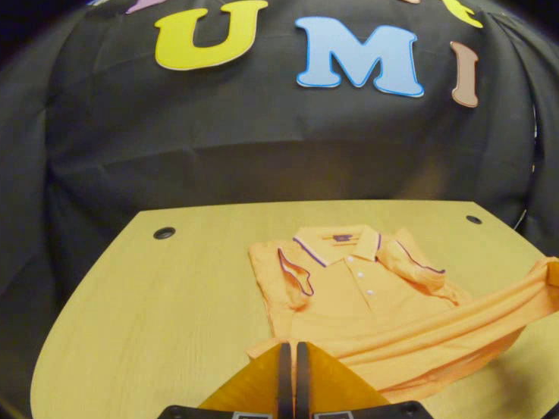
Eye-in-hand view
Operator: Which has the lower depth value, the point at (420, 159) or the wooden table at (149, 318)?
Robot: wooden table at (149, 318)
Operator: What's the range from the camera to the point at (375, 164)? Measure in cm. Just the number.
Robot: 66.7
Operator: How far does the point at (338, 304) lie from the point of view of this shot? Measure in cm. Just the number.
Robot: 31.6
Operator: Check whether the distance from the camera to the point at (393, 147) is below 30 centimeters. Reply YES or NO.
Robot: NO
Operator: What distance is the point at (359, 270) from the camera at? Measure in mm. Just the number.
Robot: 387
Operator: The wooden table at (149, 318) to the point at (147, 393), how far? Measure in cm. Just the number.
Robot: 13.9
